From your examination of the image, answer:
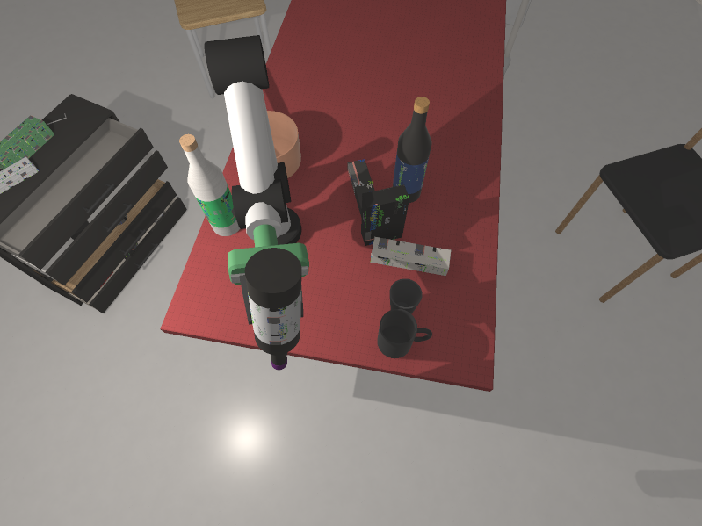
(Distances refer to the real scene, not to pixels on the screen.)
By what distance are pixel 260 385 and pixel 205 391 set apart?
22.7cm

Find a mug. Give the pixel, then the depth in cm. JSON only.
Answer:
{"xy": [399, 332], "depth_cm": 97.2}

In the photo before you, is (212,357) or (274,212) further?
(212,357)

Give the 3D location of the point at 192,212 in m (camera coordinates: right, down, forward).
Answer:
(-0.798, -0.257, 2.198)

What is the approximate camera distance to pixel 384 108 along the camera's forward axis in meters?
1.293

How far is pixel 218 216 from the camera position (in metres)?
1.015

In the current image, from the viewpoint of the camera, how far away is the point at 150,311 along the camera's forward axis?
76.96 inches

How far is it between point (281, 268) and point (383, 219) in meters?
0.444

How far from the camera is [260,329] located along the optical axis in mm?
656

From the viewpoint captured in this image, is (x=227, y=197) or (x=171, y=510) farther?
(x=171, y=510)

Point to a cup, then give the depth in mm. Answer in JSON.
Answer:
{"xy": [405, 295], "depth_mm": 977}

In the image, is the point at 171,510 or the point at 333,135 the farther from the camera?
the point at 171,510

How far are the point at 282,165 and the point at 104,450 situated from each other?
1469 mm

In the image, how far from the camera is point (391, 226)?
102.9cm

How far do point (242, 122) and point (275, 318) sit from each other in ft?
1.233

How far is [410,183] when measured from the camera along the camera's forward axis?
1065 mm

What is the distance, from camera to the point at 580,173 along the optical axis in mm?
2294

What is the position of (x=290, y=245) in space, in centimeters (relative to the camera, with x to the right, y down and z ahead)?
(-10.7, -3.1, 77.1)

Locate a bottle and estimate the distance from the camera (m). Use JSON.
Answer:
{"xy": [210, 189], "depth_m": 0.929}

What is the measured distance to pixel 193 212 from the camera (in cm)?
219.5
